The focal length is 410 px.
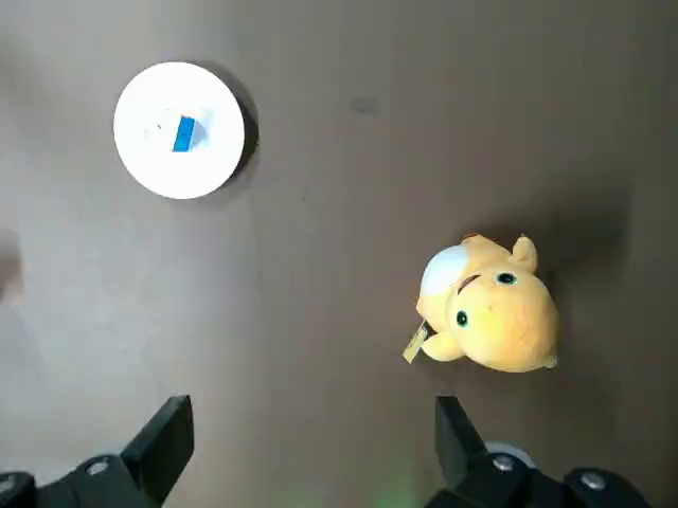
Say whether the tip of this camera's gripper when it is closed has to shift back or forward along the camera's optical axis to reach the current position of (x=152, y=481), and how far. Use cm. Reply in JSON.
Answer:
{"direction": "back", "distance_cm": 4.4}

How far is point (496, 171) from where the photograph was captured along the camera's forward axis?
23.09 inches

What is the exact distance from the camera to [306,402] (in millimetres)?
654

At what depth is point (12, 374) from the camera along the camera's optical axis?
2.149 ft

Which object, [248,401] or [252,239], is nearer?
[252,239]

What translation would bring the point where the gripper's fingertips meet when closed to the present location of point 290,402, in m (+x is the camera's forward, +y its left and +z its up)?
(0.499, 0.071, -0.181)

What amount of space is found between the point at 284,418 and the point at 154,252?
1.088 ft

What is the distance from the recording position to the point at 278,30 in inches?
22.06

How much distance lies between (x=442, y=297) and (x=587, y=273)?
27.1 centimetres

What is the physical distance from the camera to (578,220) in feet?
1.955

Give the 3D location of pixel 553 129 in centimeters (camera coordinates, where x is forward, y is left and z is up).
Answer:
(57.5, -30.1, 17.8)

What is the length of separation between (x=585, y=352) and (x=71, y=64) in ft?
2.851

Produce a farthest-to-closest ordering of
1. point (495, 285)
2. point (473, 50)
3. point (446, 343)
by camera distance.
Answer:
point (473, 50) → point (446, 343) → point (495, 285)

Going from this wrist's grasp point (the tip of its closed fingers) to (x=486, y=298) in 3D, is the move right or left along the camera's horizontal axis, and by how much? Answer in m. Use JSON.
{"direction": "right", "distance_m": 0.153}

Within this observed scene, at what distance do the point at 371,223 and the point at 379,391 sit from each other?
26.5 centimetres

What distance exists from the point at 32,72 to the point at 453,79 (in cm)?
59.3

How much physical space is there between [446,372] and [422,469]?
175mm

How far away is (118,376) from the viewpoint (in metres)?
0.653

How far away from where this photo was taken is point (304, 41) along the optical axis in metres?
0.562

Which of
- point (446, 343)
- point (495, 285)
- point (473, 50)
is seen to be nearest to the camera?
point (495, 285)

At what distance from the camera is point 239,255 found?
615 millimetres

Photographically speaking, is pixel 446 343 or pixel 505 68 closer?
pixel 446 343

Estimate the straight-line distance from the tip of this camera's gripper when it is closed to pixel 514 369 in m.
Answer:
0.319

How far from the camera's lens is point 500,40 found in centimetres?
55.6

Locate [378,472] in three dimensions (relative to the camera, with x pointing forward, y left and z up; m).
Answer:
(0.672, -0.063, -0.358)

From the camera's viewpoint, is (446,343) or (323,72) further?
(323,72)

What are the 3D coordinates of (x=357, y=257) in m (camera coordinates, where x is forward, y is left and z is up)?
(0.612, -0.025, -0.003)
